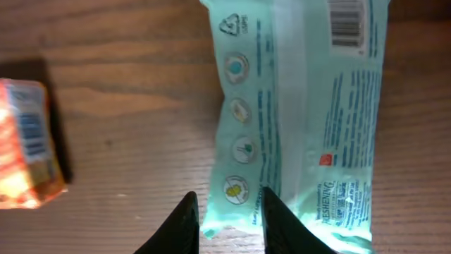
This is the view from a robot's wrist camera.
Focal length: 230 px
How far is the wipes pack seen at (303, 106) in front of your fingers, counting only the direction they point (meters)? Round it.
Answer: 0.02m
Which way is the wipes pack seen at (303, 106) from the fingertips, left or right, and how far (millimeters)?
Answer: right: 33mm
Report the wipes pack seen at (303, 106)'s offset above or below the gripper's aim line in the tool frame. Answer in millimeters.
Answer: up: 39mm
